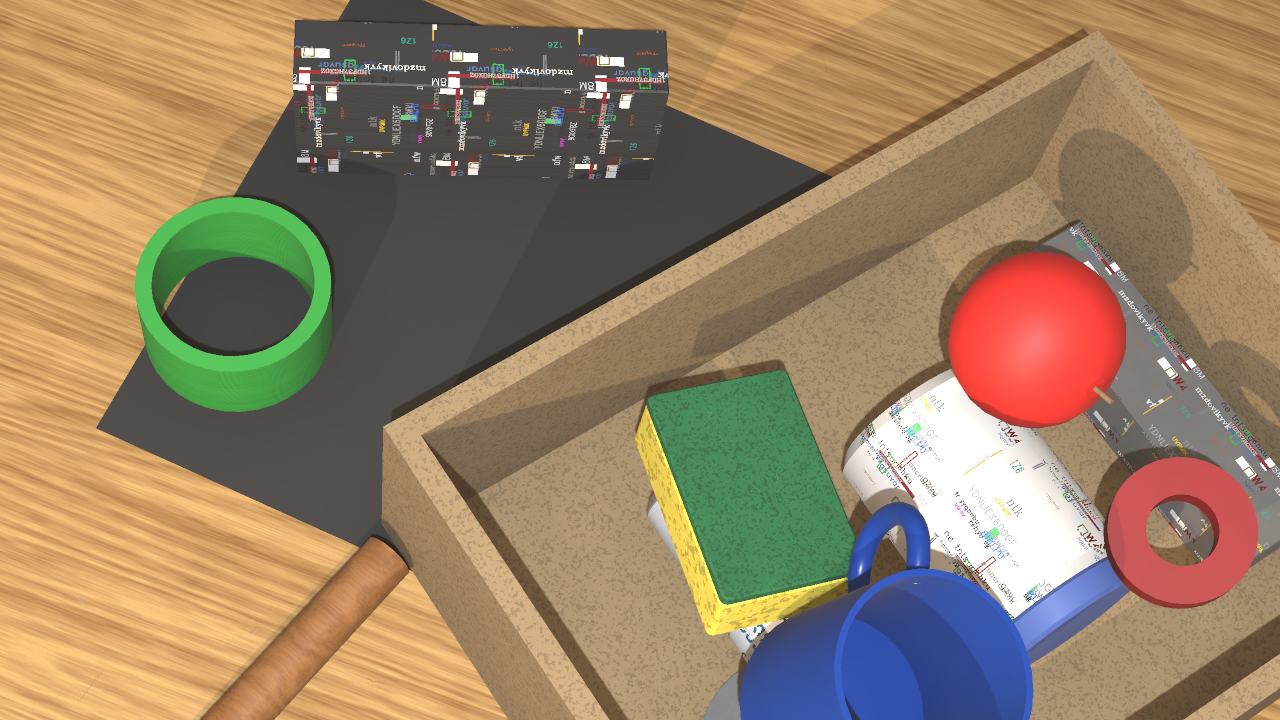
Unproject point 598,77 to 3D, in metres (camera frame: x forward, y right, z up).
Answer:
(1.122, -0.020, 0.136)

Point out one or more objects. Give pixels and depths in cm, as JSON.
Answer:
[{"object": "mug", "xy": [893, 645], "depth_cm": 103.0}, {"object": "sponge", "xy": [746, 499], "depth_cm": 102.7}]

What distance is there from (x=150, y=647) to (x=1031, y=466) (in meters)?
0.412

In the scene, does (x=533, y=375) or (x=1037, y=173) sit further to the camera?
(x=1037, y=173)

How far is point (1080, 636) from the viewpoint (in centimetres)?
112.2

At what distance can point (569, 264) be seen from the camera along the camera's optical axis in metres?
1.179

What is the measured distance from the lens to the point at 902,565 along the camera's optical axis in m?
1.128

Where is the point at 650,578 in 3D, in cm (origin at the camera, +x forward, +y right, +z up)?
(111.1, 0.5, -10.4)

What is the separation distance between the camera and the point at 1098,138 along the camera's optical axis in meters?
1.151

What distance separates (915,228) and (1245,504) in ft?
0.767

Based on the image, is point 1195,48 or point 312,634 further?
point 1195,48

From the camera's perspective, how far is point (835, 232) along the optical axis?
1.108 meters

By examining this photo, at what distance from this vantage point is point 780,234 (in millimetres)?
1062

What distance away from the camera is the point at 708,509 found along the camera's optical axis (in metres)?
1.021

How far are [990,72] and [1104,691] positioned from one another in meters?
0.344

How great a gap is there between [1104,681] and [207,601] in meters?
0.425

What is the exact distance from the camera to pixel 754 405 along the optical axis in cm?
105.4

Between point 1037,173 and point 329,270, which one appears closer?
point 329,270
